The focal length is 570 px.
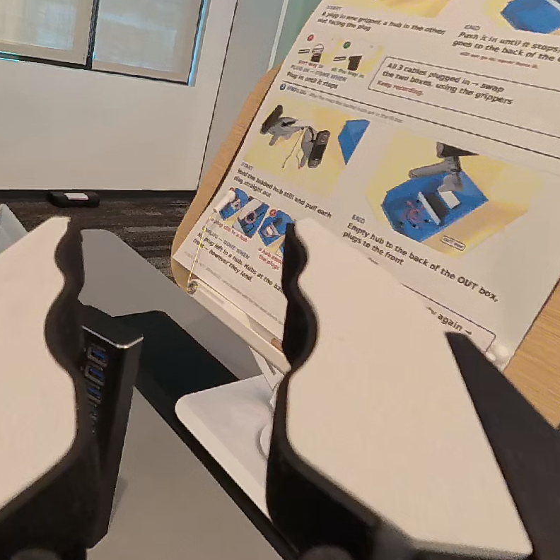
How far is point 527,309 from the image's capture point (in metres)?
0.35

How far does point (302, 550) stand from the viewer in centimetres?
7.9

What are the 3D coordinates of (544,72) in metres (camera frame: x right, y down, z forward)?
(0.158, -0.132, 0.381)

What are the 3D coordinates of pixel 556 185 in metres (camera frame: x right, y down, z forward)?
(0.154, -0.057, 0.359)

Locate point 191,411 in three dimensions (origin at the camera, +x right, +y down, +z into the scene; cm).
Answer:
(-9.3, 12.5, 55.3)

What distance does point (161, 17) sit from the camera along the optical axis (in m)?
3.26

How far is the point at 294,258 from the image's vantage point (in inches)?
4.87

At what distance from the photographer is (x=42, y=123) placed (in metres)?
2.94

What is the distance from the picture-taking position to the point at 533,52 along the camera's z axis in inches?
15.38

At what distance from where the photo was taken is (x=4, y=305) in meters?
0.09

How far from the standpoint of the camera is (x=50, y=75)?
2856 mm

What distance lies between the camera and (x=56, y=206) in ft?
10.01
